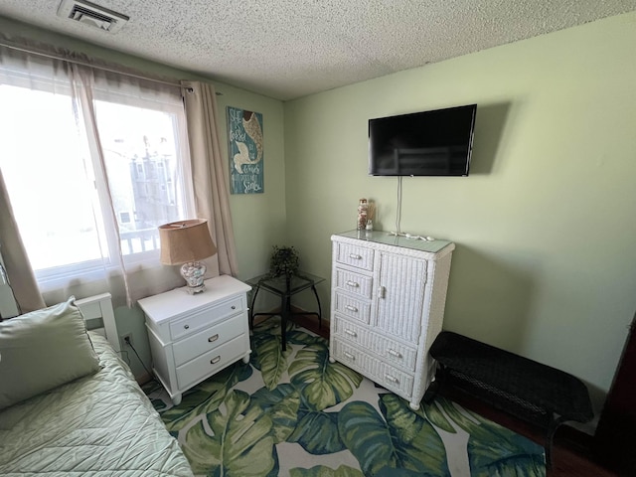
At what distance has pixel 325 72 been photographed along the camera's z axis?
194 centimetres

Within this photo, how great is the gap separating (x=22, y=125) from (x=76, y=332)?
115 centimetres

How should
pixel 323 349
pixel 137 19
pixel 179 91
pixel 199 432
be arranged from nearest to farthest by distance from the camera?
pixel 137 19
pixel 199 432
pixel 179 91
pixel 323 349

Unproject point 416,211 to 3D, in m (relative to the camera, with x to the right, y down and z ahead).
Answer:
(0.77, -0.21, 2.02)

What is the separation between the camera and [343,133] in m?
2.33

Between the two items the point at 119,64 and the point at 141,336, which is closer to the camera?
the point at 119,64

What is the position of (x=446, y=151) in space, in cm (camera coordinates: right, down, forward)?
(83, -56, 167)

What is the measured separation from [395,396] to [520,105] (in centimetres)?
206

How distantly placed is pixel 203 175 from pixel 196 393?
163 cm

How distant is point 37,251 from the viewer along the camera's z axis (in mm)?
1490

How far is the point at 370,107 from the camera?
2.13 meters

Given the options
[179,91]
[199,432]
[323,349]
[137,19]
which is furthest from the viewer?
[323,349]

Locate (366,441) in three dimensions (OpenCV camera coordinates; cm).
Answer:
(29, 122, 156)

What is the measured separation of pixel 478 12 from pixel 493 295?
5.31 ft

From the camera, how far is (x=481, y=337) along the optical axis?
6.11ft

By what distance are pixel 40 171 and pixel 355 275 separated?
2.01 meters

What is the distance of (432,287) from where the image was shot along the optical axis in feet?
5.29

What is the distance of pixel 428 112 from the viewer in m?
1.69

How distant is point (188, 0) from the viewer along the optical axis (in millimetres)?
1145

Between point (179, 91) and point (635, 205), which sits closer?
point (635, 205)

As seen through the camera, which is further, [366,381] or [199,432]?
[366,381]

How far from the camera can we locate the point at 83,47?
60.8 inches

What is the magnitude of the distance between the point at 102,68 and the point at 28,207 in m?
0.91
